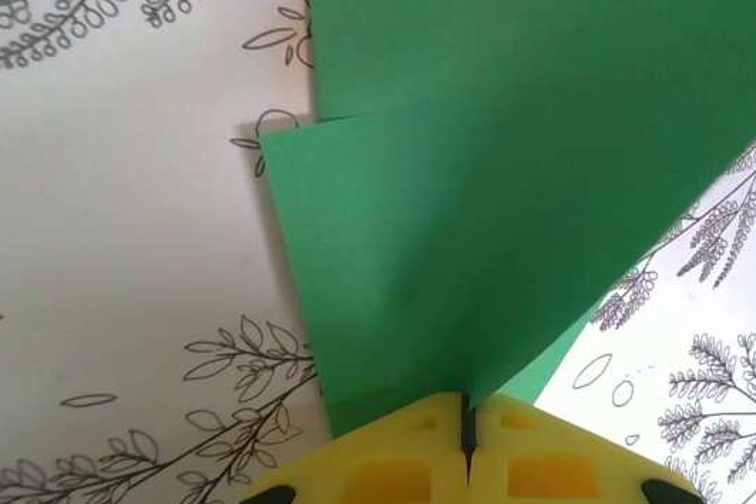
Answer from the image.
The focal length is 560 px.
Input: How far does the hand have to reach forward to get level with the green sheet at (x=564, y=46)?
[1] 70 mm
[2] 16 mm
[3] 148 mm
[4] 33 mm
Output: [4] 33 mm
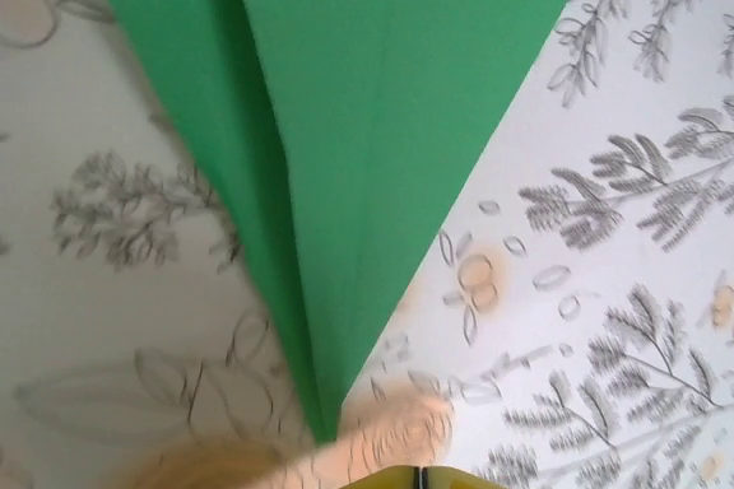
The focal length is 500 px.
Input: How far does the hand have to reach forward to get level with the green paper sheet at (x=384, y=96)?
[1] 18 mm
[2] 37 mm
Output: [1] 18 mm
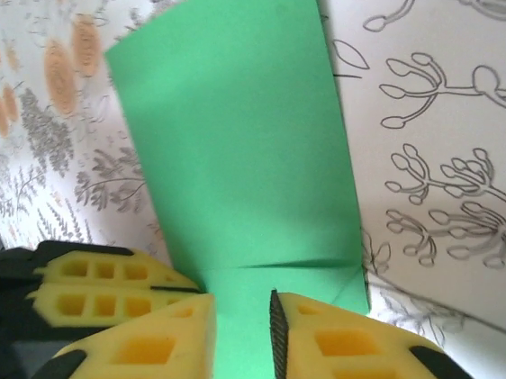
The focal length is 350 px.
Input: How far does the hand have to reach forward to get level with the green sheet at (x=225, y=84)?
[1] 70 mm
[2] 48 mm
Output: [2] 48 mm
